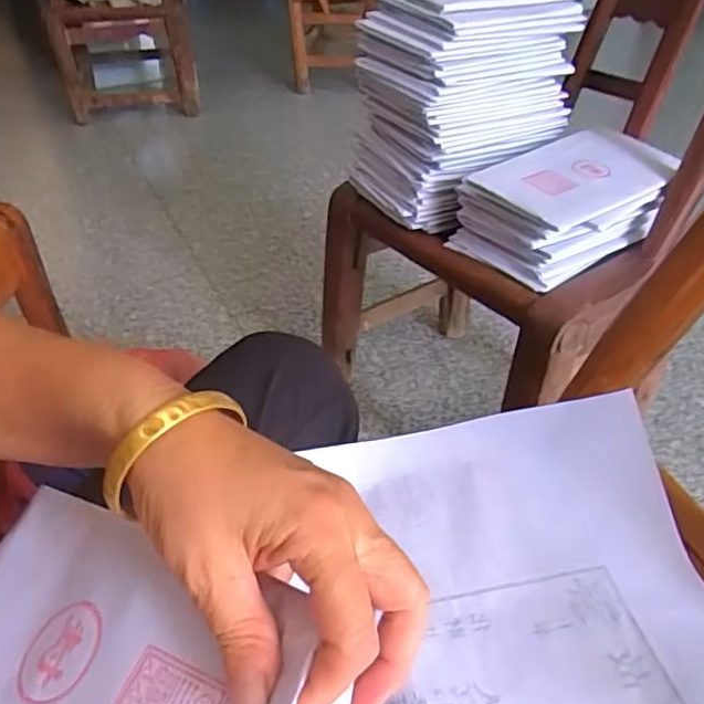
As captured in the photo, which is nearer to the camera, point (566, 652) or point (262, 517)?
point (262, 517)

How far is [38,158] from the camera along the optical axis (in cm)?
173.1

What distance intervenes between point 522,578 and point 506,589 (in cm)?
1.3

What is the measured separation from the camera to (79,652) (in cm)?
25.0

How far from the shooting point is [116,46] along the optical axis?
2018 millimetres

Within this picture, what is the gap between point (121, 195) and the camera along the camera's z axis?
1551 millimetres

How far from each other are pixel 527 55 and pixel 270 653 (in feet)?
2.243

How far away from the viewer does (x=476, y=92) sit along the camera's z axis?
67.1cm

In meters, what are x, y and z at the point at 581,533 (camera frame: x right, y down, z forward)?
(0.152, 0.119, 0.426)

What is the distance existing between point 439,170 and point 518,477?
1.223 ft

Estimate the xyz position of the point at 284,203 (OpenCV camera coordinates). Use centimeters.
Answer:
(-15.7, -34.5, 147.0)

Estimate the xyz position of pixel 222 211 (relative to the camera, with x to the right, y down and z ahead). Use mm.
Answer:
(-299, -325, 1458)

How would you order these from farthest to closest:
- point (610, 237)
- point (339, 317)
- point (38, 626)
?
point (339, 317) → point (610, 237) → point (38, 626)

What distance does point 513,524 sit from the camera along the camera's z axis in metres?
0.429

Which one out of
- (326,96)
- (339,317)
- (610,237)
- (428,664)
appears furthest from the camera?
(326,96)

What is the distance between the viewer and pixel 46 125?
180.6cm

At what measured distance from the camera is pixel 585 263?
67.1 centimetres

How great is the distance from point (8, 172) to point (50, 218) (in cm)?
37.7

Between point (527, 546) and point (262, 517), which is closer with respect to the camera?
point (262, 517)

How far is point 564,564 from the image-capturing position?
41.5cm

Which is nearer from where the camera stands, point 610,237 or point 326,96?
point 610,237

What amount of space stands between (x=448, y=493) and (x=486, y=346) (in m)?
0.656

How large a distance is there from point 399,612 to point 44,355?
165mm
